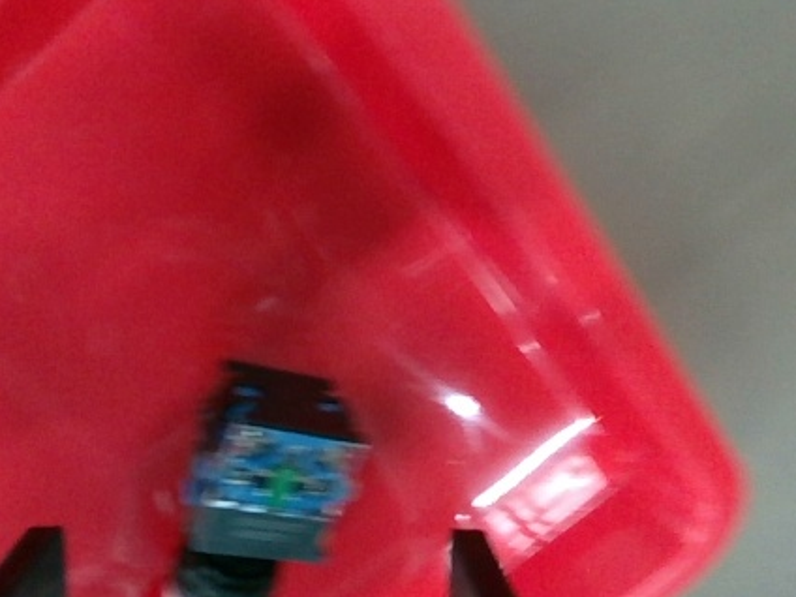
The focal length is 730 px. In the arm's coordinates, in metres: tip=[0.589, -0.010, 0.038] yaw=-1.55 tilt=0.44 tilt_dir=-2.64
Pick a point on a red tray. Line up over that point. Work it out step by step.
Red tray: pixel (168, 117)
Spot straight below the gripper: (246, 496)
Gap right in the image ≈ -0.009 m
Gap up in the image ≈ 0.087 m
Image right, in the arm's axes = (cos(yaw), sin(yaw)) = (cos(-1.55), sin(-1.55)) = (0.021, -1.000)
Image up, in the arm's axes = (-sin(yaw), cos(yaw)) = (1.000, 0.021)
Move = gap right * image right + gap up * image up = -0.009 * (0.021, -1.000) + 0.087 * (1.000, 0.021) = (0.087, 0.011) m
New position = tip + move = (0.589, -0.010) + (0.087, 0.011) = (0.676, 0.001) m
Length of the move = sqrt(0.087^2 + 0.011^2) = 0.088 m
Lined up before moving (within 0.02 m)? 0.088 >= 0.02, so no
